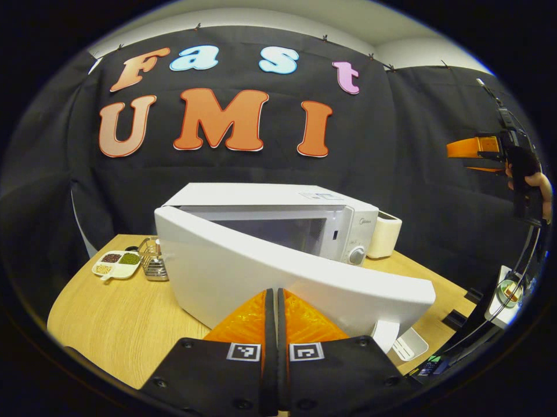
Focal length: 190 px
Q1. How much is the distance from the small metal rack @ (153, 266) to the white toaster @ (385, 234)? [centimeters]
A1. approximately 72.4 cm

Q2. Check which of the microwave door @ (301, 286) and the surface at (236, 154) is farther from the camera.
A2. the surface at (236, 154)

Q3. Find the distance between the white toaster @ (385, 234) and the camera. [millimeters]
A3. approximately 556 mm

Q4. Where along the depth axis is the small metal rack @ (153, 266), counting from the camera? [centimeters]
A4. approximately 39.0 cm

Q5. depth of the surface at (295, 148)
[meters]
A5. approximately 0.783 m

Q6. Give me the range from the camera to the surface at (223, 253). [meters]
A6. approximately 0.171 m

